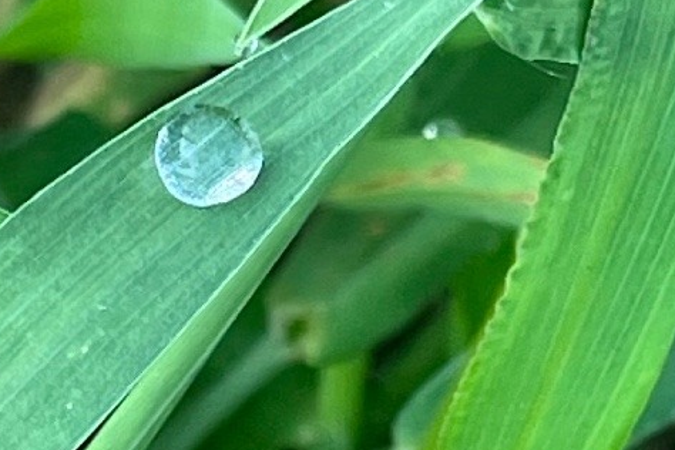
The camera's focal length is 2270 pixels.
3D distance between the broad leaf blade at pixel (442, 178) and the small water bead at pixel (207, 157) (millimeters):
32
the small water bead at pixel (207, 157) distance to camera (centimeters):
9.5
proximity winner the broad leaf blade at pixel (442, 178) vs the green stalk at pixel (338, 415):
broad leaf blade
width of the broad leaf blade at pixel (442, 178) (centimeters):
0.4
